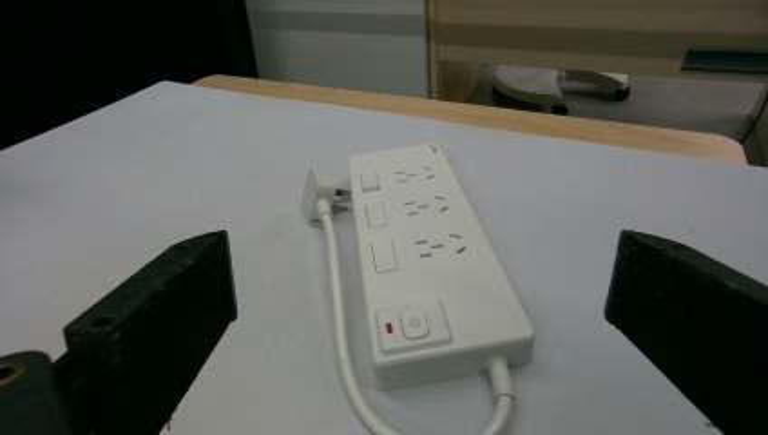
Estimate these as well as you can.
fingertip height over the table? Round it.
The drop is 13 cm.
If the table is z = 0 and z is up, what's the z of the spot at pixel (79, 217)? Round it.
It's 0 cm up.
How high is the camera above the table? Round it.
The camera is at 20 cm.
